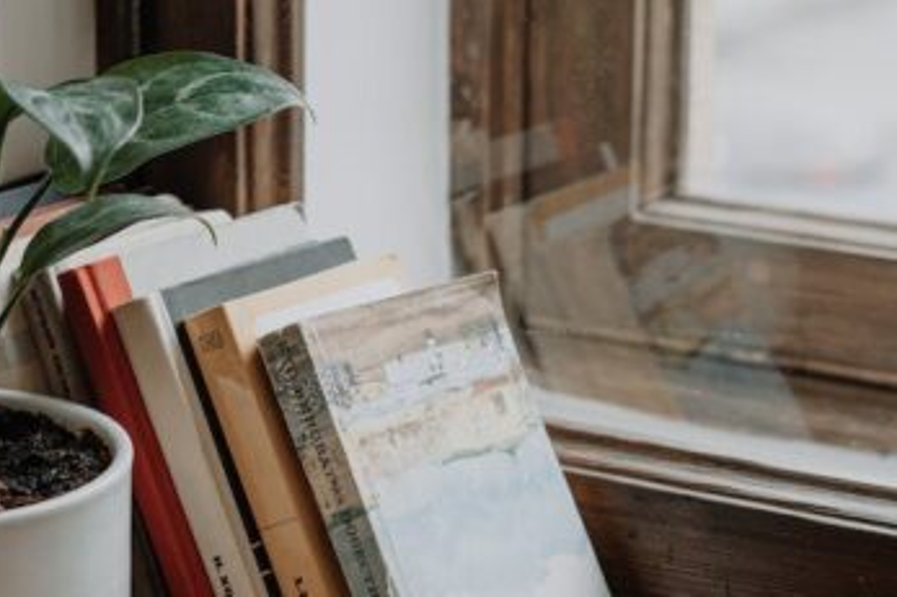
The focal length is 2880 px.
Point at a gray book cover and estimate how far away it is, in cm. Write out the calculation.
Location: (257, 277)
Endpoints: (166, 306), (350, 246)
Span in the image = √((350 - 166)² + (306 - 246)²) = 194 px
Physical span ≈ 8.9 cm
Depth = focal length · physical span / span in the image = 2880 · 8.9 / 194 = 132.1 cm
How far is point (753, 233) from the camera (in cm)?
150.3
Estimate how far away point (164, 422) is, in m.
1.273
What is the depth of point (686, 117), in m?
1.540
